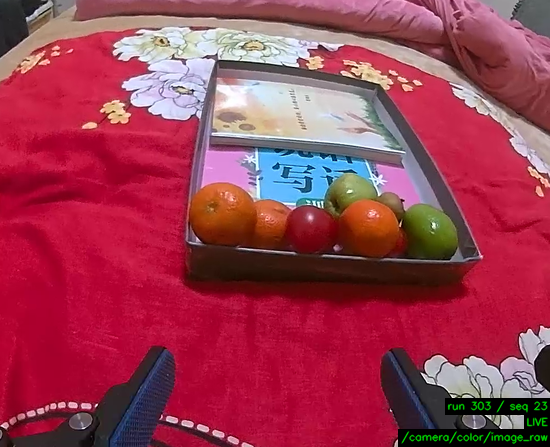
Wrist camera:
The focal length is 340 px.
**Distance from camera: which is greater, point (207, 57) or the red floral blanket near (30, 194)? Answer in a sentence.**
Of the two, point (207, 57) and the red floral blanket near (30, 194), the farther is point (207, 57).

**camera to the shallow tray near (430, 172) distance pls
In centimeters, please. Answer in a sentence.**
The z-distance from the camera to the shallow tray near (430, 172) is 31.8 centimetres.

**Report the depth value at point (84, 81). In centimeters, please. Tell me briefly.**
Along the camera's viewing axis, point (84, 81) is 36.3 centimetres out.

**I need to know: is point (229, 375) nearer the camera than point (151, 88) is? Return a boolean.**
True

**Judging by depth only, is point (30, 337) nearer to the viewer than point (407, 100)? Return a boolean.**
True

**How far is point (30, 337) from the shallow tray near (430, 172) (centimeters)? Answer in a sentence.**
The 3D distance between point (30, 337) and the shallow tray near (430, 172) comes to 37.2 centimetres.

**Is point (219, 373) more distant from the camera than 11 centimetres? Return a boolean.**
True

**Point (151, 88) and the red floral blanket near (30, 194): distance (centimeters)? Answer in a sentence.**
The actual distance between point (151, 88) and the red floral blanket near (30, 194) is close to 18.9 centimetres.

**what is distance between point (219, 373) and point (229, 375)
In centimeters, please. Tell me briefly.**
The estimated distance from point (229, 375) to point (219, 373) is 0.6 centimetres.

